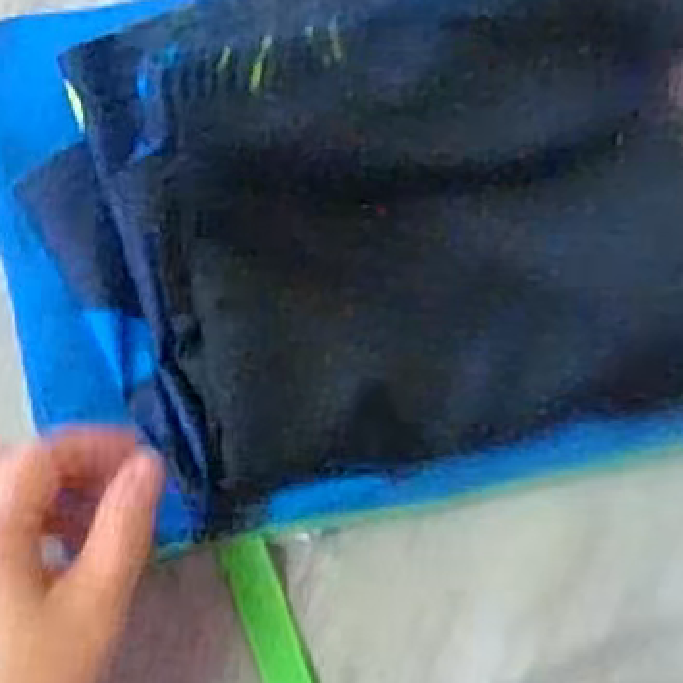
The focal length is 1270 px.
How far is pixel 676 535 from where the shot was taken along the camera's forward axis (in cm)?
49.2

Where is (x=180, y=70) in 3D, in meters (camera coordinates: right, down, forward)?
(-0.054, -0.090, 0.431)

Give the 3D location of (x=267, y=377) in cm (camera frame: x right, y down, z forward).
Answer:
(-2.6, 1.3, 43.6)

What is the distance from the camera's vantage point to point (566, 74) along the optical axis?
42.2 centimetres

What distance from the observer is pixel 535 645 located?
0.501 metres

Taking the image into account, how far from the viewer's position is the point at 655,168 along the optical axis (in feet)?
1.383

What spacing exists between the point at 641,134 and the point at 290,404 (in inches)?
5.57

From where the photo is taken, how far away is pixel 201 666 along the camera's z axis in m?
0.489

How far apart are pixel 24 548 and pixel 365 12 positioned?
210 millimetres

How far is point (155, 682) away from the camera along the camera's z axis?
0.484 metres

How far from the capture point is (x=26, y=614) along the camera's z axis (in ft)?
1.195

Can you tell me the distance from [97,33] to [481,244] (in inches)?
6.02

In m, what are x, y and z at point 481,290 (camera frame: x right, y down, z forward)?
(0.045, -0.016, 0.431)

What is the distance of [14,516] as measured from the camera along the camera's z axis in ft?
1.232

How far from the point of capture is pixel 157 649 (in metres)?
0.484
